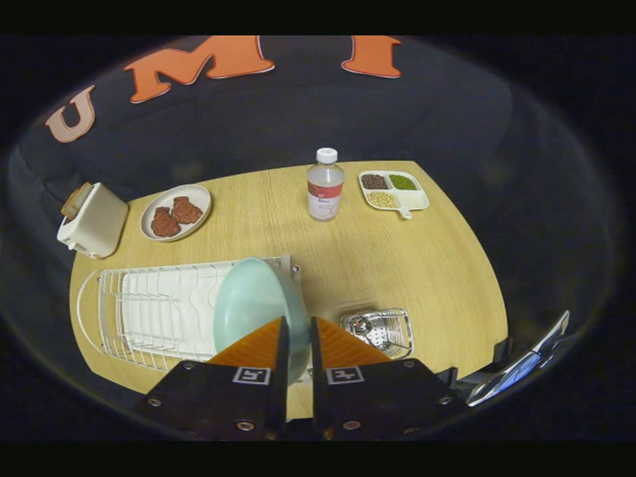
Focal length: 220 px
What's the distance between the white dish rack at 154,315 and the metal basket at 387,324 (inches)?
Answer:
approximately 17.0 inches
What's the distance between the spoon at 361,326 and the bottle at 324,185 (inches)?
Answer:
approximately 10.1 inches
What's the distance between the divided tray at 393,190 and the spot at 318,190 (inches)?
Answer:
approximately 8.2 inches
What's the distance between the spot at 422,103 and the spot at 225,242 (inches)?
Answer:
approximately 23.7 inches
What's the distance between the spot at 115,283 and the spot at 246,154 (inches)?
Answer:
approximately 19.0 inches
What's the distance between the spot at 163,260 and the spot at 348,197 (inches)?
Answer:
approximately 17.0 inches
